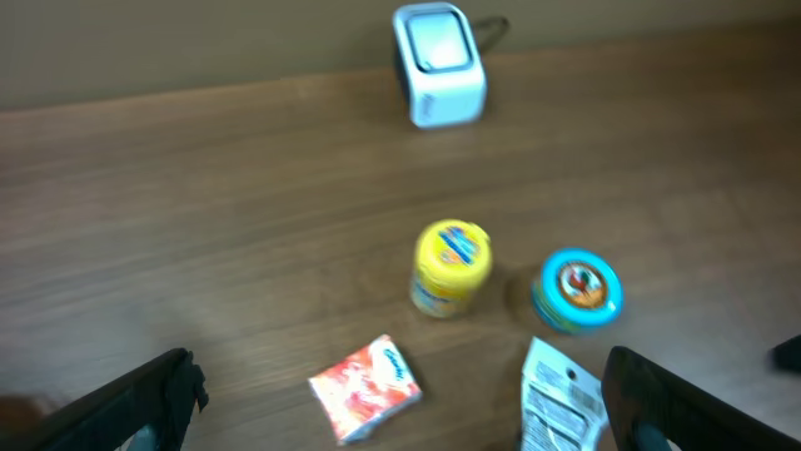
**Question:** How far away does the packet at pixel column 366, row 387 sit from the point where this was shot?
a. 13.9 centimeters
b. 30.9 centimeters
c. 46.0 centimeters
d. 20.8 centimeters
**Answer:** b. 30.9 centimeters

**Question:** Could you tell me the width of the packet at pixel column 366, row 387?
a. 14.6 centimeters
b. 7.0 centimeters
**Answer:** b. 7.0 centimeters

